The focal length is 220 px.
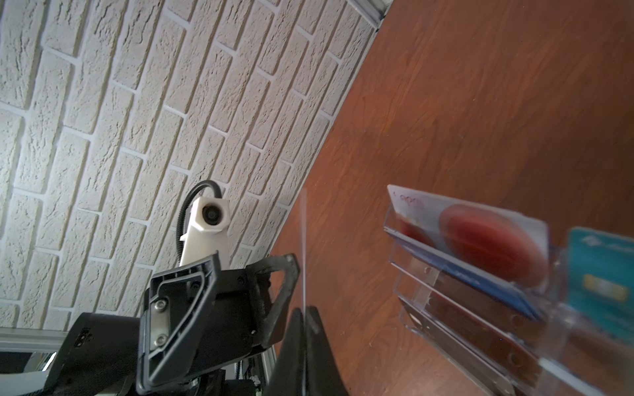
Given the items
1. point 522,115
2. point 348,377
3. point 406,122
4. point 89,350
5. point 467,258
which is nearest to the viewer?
point 467,258

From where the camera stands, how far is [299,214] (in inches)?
20.89

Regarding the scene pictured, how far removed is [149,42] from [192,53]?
7.4 centimetres

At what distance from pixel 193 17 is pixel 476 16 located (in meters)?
0.48

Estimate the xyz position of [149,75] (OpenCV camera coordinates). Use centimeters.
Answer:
(-31.0, -22.0, 44.7)

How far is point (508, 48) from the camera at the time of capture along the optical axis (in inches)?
9.63

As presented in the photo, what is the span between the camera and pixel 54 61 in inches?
15.51

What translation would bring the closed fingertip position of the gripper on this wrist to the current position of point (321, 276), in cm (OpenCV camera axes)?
(3.2, 8.5, 29.3)

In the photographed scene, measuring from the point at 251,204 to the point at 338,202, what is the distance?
0.29 metres

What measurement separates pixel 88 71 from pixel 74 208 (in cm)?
27.0

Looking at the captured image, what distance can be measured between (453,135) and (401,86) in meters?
0.15

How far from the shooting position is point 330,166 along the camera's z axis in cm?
48.0

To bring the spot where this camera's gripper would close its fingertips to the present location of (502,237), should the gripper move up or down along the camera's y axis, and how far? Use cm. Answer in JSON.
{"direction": "up", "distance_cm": 2.9}

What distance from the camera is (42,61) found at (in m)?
0.39

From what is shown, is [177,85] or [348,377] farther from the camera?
[177,85]

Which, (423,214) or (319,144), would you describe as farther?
(319,144)

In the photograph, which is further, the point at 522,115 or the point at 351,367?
the point at 351,367

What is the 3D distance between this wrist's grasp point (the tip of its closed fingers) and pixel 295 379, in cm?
3.4

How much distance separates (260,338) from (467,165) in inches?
10.34

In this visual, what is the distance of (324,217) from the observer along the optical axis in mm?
438

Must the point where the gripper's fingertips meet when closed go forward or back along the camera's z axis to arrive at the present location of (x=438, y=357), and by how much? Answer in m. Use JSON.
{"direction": "back", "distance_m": 0.020}

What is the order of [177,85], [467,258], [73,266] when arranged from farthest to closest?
[73,266] > [177,85] > [467,258]

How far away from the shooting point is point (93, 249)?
1.711ft

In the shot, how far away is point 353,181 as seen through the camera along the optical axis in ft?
1.30

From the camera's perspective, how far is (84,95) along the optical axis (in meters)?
0.42

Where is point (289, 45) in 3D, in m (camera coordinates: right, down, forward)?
(-0.032, -0.322, 0.518)

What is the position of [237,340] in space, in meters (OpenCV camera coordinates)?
(-0.054, 0.113, 0.183)
